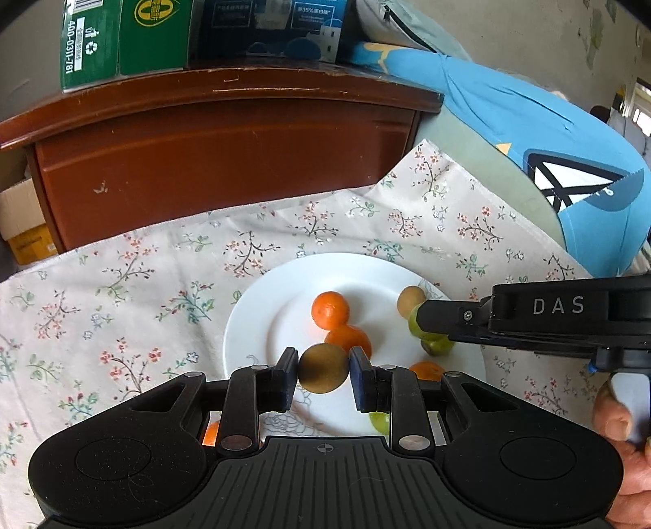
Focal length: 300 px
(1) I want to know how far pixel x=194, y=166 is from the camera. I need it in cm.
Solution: 26.4
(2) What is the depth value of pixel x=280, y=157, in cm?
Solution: 30.9
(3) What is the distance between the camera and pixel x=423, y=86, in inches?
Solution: 13.1
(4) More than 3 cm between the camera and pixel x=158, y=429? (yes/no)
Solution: yes
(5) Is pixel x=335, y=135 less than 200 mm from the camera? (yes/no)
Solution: no
